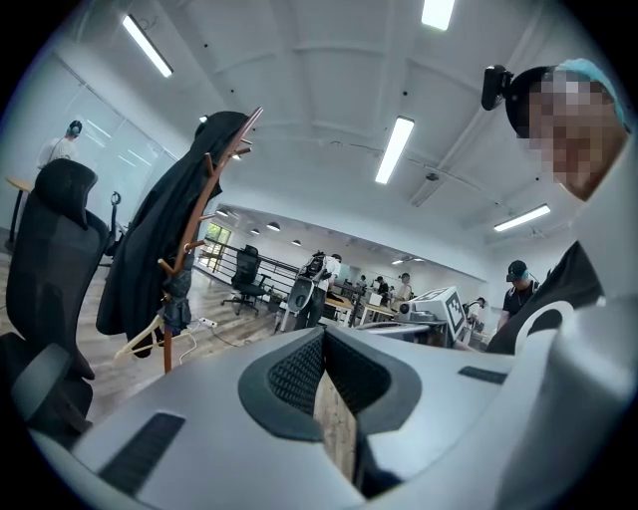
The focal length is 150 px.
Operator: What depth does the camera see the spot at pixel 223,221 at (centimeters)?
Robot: 479.1
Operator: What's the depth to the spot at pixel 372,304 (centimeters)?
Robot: 335.7
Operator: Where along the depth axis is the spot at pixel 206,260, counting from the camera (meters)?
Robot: 4.054
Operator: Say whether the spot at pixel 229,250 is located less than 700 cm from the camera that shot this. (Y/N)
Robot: Y
